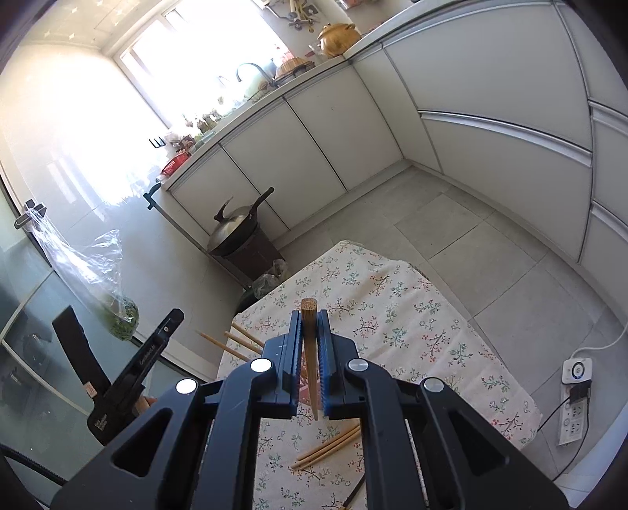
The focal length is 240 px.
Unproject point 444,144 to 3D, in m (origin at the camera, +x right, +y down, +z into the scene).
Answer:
(0.523, -0.447, 0.764)

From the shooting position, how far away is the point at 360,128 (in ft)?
3.71

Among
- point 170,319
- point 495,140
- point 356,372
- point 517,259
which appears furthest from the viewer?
point 517,259

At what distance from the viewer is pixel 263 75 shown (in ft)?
3.90

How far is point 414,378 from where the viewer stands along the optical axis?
0.33m

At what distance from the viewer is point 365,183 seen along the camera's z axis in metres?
1.32

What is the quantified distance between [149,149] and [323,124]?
106.8cm

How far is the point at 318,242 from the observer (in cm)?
131.9

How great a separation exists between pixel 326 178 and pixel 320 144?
19.4cm

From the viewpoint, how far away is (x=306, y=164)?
121.2 centimetres

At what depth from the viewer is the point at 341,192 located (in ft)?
4.37

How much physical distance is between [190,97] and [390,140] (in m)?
1.49

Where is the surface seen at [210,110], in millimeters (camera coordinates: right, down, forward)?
(-739, -1109, 1436)

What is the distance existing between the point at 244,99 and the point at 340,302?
1.62m

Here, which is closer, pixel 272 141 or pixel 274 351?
pixel 274 351

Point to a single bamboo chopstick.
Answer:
(308,318)

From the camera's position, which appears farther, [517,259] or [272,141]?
[272,141]

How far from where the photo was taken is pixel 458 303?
62.1 centimetres
